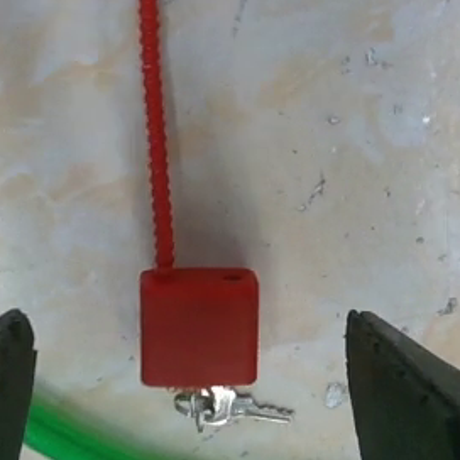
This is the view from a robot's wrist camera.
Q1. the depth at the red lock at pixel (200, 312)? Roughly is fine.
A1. 18 cm

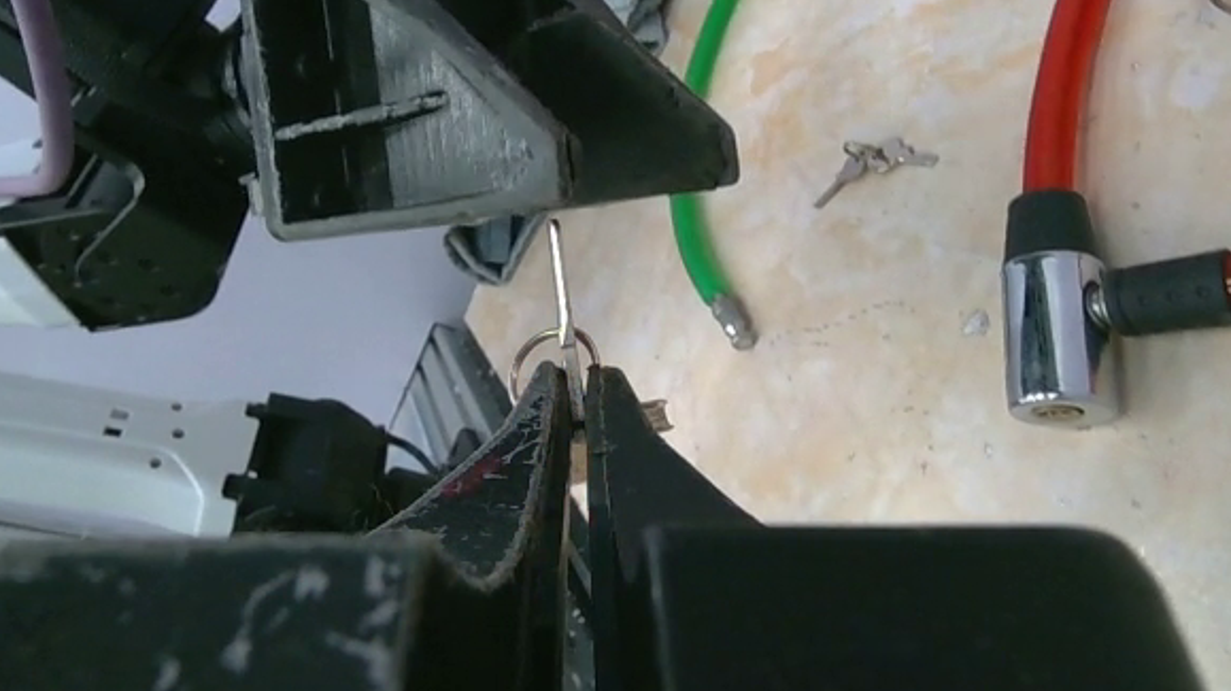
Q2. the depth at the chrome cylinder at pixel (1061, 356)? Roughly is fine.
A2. 20 cm

